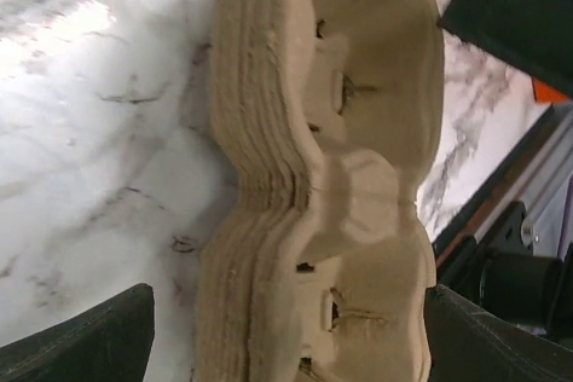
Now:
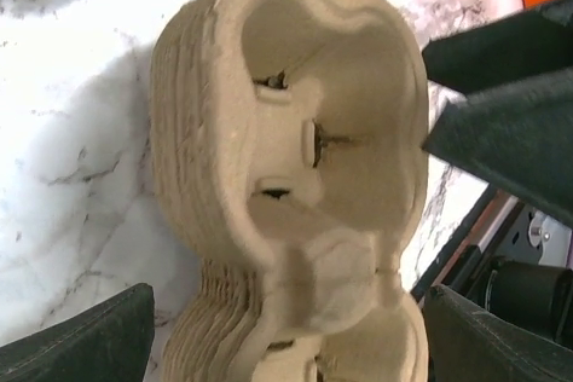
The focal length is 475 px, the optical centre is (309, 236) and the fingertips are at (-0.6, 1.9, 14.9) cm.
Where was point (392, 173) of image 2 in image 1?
[411, 117]
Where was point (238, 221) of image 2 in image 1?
[297, 117]
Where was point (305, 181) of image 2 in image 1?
[332, 124]
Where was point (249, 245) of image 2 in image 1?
[303, 140]
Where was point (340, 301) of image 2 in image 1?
[370, 214]
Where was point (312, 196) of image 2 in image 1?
[338, 137]
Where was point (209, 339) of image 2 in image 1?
[256, 233]
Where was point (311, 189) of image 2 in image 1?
[337, 132]
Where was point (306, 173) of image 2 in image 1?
[333, 117]
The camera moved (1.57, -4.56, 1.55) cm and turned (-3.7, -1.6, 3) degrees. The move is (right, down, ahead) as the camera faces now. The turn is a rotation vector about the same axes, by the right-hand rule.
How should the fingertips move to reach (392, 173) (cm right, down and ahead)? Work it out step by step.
Same point in image 1: (411, 117)
Lens distortion: small
Corrected for the turn = (411, 117) rotated by (3.7, 1.6, -3) degrees = (420, 77)
Disparity in y = 77 - 173 = -96 px
Pixels from centre = 77 - 236 = -159 px
Depth = (focal length × move down - pixels from centre × move ahead) / disparity = (475 × (-4.56) - (-159) × 1.55) / (-96) = (-2166 - (-246.45)) / (-96) = -1919.55 / (-96) = 20.0 cm
Right of the camera = (x - centre x) × depth / focal length = (392 - 309) × 20.0 / 475 = 3.5 cm
Down from the camera = (y - centre y) × depth / focal length = (173 - 236) × 20.0 / 475 = -2.7 cm
From the fingertips = (right, down, depth) - fingertips = (3.5, -2.7, 20.0) - (-0.6, 1.9, 14.9) = (4.1, -4.6, 5.1) cm
Would closing now pinch that exact spot? no
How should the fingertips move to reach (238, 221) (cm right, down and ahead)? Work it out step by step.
Same point in image 1: (297, 117)
Lens distortion: small
Corrected for the turn = (297, 117) rotated by (3.7, 1.6, -3) degrees = (303, 84)
Disparity in y = 84 - 221 = -137 px
Pixels from centre = 84 - 236 = -152 px
Depth = (focal length × move down - pixels from centre × move ahead) / disparity = (475 × (-4.56) - (-152) × 1.55) / (-137) = (-2166 - (-235.6)) / (-137) = -1930.4 / (-137) = 14.1 cm
Right of the camera = (x - centre x) × depth / focal length = (238 - 309) × 14.1 / 475 = -2.1 cm
Down from the camera = (y - centre y) × depth / focal length = (221 - 236) × 14.1 / 475 = -0.4 cm
From the fingertips = (right, down, depth) - fingertips = (-2.1, -0.4, 14.1) - (-0.6, 1.9, 14.9) = (-1.5, -2.3, -0.8) cm
Would closing now pinch that exact spot? no
